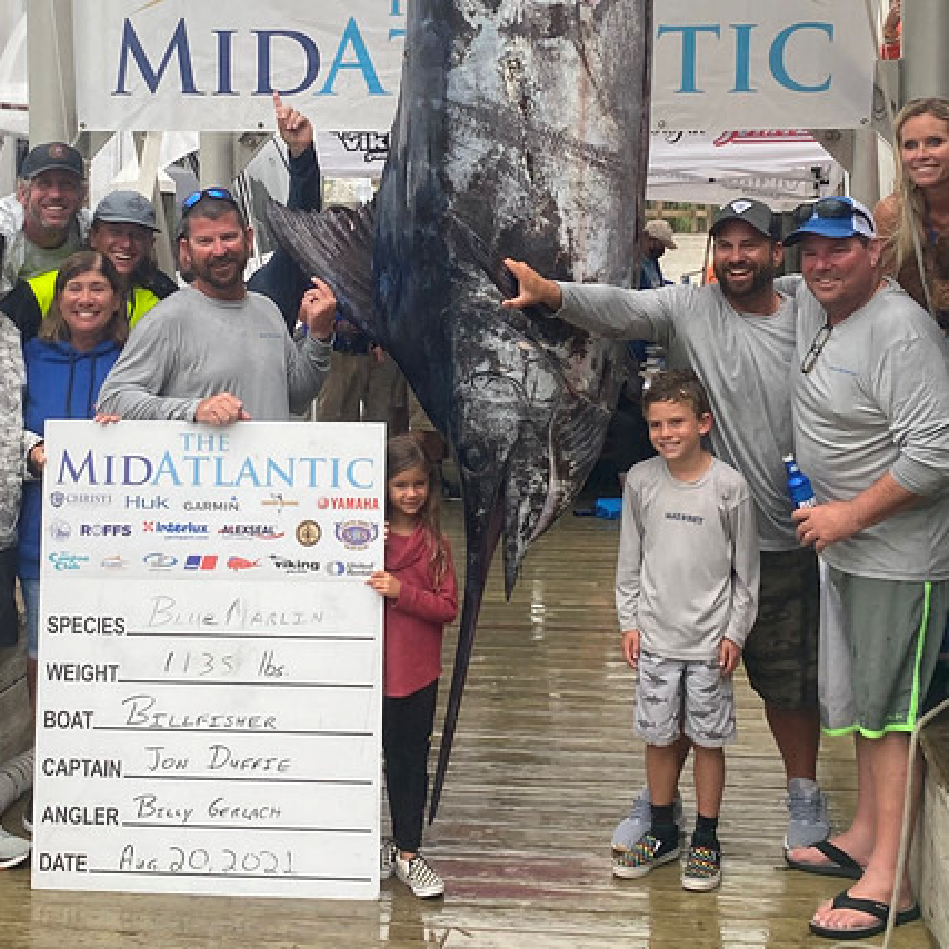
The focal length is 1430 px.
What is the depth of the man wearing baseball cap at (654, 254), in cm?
695.5
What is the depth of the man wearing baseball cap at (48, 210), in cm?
328.3
